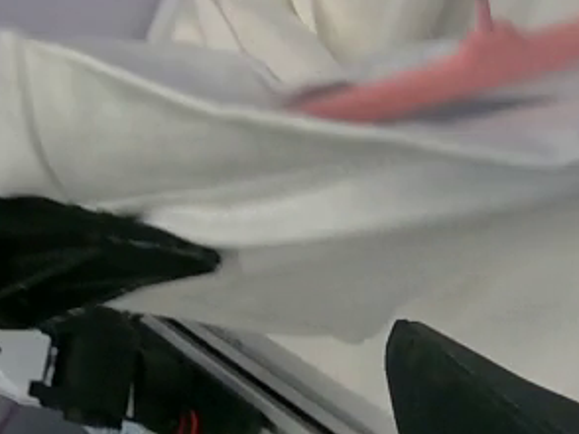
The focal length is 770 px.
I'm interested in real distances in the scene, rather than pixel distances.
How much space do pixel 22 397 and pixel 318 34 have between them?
34.0 cm

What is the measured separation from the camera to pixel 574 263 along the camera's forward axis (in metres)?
0.510

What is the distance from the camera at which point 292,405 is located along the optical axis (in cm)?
60.8

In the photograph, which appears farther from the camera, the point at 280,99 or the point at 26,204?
the point at 26,204

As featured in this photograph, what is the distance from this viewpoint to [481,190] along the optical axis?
0.199m

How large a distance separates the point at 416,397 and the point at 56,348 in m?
0.466

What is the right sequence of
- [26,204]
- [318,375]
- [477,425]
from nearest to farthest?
1. [477,425]
2. [26,204]
3. [318,375]

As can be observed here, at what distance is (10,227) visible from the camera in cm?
22.5

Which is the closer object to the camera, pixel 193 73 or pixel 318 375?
pixel 193 73

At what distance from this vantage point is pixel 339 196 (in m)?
0.211

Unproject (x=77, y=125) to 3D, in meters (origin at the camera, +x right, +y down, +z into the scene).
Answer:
(-0.057, -0.025, 0.204)

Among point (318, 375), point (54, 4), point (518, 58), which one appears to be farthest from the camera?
point (54, 4)

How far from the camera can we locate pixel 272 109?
0.202m

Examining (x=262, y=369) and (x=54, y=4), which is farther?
(x=54, y=4)

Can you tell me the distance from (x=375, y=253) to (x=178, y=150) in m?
0.067

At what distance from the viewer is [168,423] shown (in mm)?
644

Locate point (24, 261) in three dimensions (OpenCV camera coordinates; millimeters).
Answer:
(-87, 14, 243)

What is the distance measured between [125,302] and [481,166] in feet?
0.444

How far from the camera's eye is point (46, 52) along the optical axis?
199mm

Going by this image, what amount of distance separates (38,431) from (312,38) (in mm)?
492

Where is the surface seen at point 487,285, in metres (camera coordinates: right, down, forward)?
(0.131, 0.046, 0.538)

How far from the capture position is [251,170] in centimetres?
21.0

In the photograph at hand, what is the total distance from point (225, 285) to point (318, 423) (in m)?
0.359
